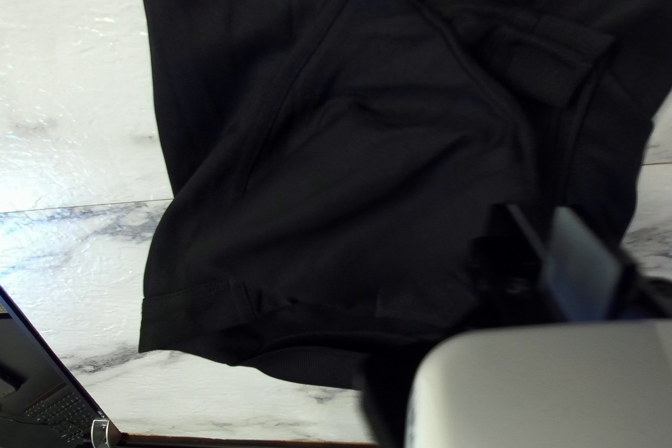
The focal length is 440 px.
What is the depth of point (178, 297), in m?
0.268
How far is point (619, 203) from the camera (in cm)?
21.9
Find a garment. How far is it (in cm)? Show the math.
Pixel: (364, 117)
Opposite edges: (174, 193), (634, 193)
Apparent size = 634 - 174 = 460 px
Actual size: about 24.3 cm
Distance from the camera = focal length * actual size / apparent size = 440 * 24.3 / 460 = 23.2 cm
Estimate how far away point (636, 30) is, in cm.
17.6
